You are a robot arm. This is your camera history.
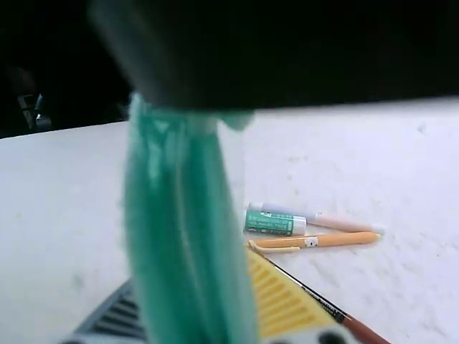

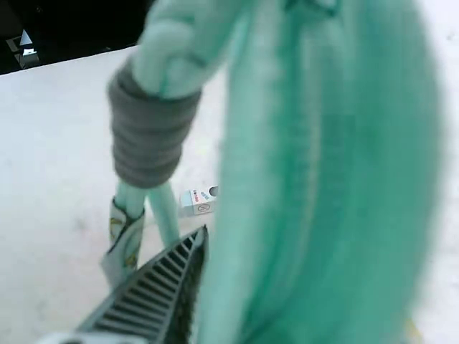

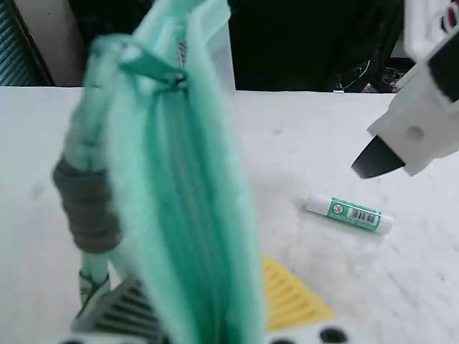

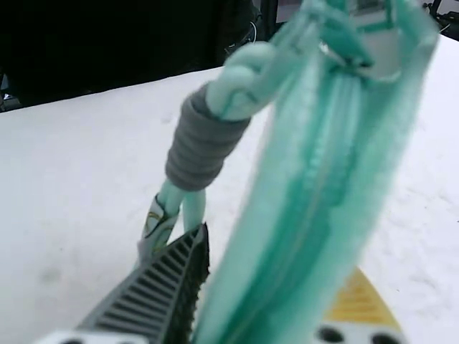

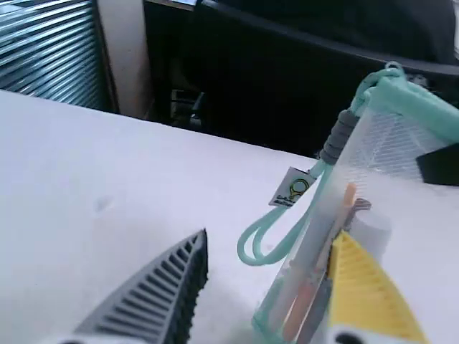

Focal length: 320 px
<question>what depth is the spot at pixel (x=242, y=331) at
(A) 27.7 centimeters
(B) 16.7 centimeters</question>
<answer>(A) 27.7 centimeters</answer>
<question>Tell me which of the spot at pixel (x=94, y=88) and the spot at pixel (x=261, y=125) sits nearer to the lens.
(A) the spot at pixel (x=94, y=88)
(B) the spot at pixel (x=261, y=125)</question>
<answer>(B) the spot at pixel (x=261, y=125)</answer>
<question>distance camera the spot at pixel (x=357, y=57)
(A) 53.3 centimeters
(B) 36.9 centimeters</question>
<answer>(A) 53.3 centimeters</answer>
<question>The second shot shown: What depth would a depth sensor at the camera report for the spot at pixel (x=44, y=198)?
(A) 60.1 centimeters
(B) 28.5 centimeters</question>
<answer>(B) 28.5 centimeters</answer>
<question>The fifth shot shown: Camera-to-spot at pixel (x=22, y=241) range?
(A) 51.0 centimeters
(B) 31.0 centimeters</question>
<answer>(B) 31.0 centimeters</answer>
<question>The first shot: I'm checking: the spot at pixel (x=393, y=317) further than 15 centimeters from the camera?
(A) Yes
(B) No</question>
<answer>(A) Yes</answer>
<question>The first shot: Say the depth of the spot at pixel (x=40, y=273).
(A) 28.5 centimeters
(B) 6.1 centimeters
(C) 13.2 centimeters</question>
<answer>(A) 28.5 centimeters</answer>
